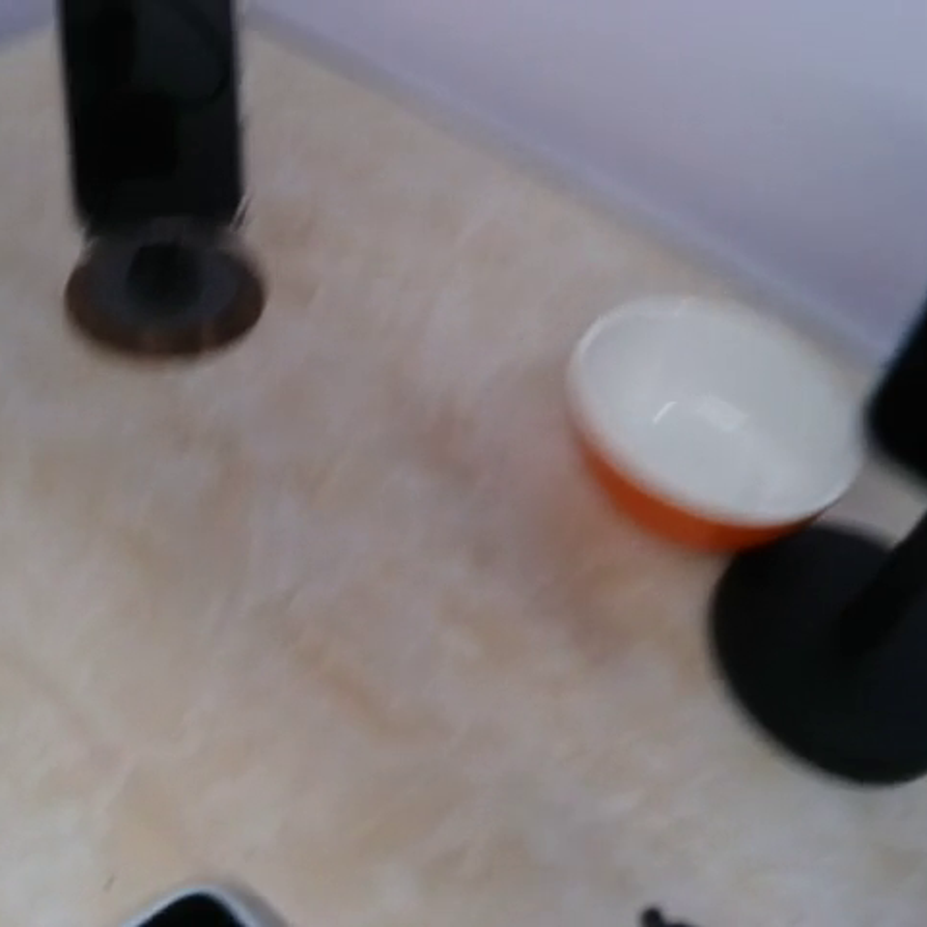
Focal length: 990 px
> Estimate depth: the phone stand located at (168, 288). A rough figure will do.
45 centimetres.
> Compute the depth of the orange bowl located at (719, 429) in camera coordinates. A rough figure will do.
40 centimetres.
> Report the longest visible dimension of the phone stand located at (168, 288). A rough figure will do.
9 centimetres.
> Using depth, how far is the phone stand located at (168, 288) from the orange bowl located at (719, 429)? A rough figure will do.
25 centimetres.
